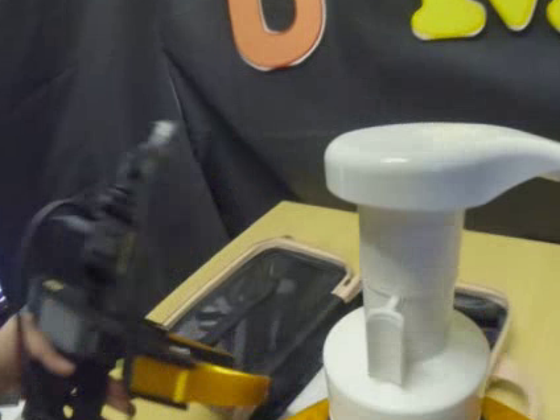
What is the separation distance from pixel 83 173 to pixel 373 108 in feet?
2.25

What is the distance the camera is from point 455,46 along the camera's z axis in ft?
1.91

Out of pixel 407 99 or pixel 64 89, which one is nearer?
pixel 407 99

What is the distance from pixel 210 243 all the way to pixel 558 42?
2.761ft

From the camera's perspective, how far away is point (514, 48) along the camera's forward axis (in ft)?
1.73

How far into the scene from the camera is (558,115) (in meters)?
0.52

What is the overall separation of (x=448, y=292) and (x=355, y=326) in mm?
32

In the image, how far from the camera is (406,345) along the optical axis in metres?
0.09

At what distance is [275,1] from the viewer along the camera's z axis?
2.423 ft

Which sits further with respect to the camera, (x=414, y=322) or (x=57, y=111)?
(x=57, y=111)

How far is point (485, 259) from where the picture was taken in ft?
2.08

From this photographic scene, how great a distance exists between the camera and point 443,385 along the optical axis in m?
0.08

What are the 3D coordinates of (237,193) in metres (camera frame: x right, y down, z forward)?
(-0.104, -0.047, 1.042)

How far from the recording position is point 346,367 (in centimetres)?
9.5

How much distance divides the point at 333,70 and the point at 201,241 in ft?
1.73

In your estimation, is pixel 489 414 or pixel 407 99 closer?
pixel 489 414

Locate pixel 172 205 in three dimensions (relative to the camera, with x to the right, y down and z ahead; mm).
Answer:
(-247, -17, 968)

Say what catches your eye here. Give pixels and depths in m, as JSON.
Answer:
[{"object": "smooth white plastic pump bottle", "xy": [402, 399], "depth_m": 0.083}]
